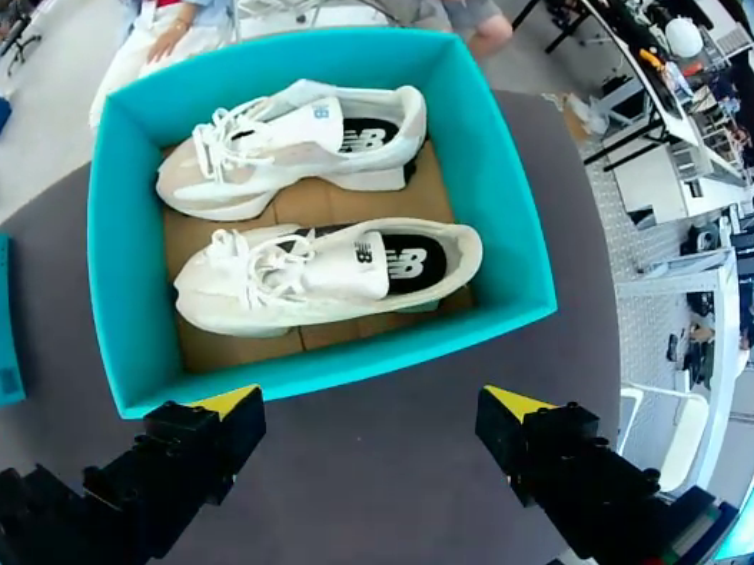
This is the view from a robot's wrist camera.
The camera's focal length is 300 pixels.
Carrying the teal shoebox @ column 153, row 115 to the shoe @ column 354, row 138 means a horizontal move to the right in the frame.
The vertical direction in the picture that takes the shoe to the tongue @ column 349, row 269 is down.
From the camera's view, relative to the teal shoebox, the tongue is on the right.
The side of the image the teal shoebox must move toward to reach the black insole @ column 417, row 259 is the right.
